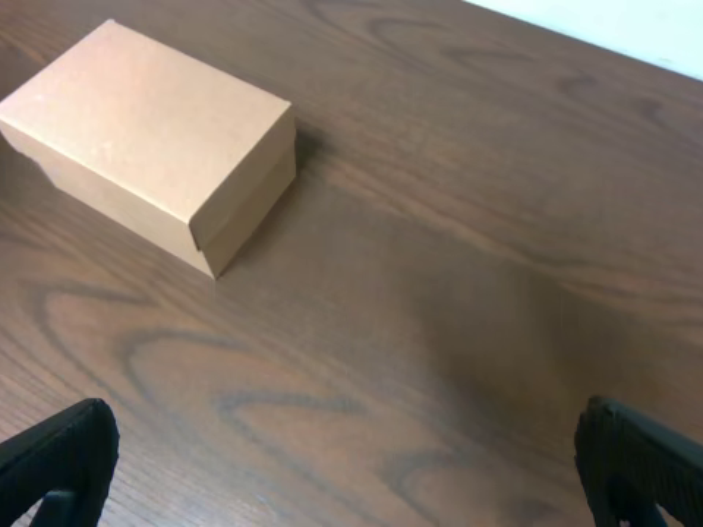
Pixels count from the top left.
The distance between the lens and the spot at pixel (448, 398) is 0.383 m.
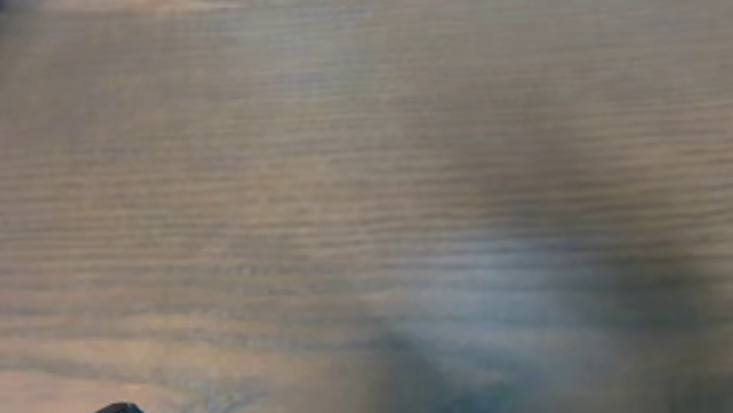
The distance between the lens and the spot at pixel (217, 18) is 0.294 m.
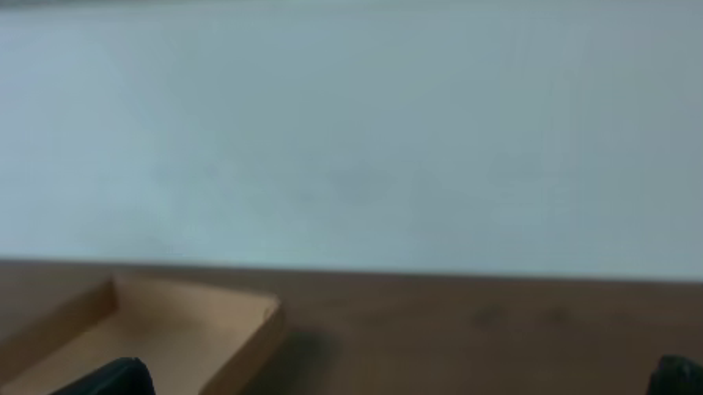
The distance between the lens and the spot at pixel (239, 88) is 0.652 m.
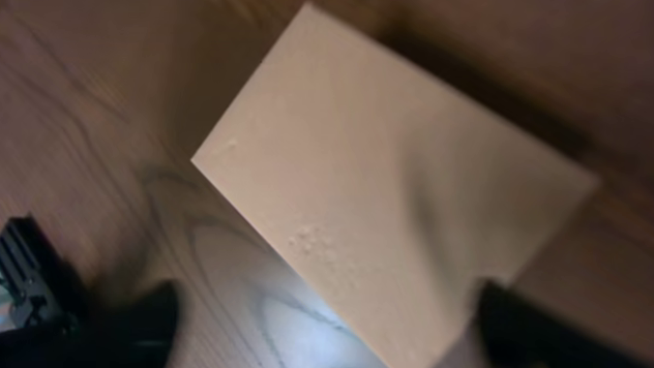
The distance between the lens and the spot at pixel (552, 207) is 0.154 m.
